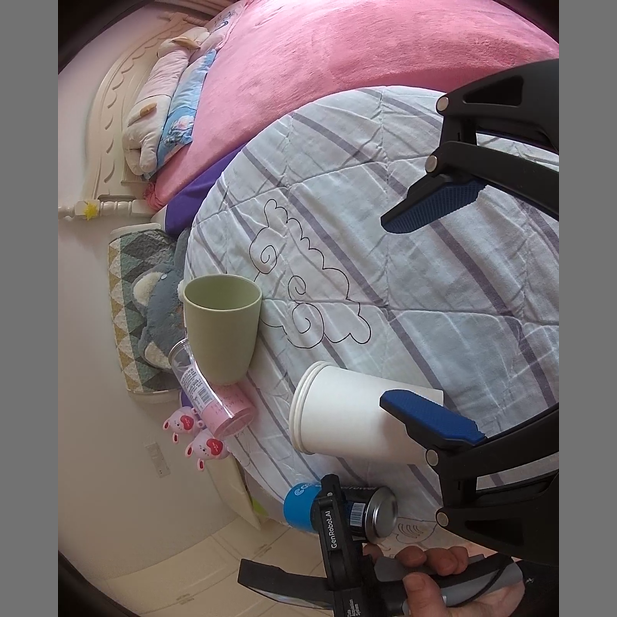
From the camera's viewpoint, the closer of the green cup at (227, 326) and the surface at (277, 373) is the green cup at (227, 326).
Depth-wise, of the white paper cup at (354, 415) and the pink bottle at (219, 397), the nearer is the white paper cup.
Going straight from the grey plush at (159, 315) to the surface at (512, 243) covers 35.7 inches.
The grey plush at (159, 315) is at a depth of 27.3 inches.
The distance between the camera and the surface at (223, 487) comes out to 45.6 inches.
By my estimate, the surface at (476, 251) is 4.9 inches from the camera.
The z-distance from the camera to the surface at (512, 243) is 4.2 inches.
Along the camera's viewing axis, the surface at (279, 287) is 8.8 inches out.
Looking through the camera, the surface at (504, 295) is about 4.6 inches away.
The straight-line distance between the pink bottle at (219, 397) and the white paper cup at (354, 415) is 7.3 inches.
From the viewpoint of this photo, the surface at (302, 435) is 5.6 inches away.
